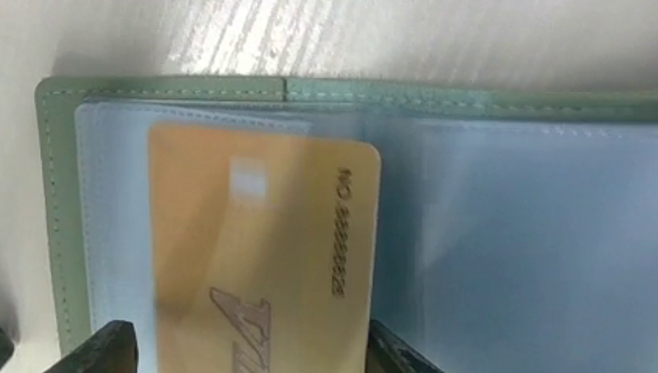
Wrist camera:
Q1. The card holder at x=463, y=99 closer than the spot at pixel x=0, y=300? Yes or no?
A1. yes

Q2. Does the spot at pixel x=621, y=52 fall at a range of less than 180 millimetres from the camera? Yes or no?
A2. yes

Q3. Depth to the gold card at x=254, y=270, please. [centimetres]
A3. 13.5

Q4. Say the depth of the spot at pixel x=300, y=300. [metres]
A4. 0.133

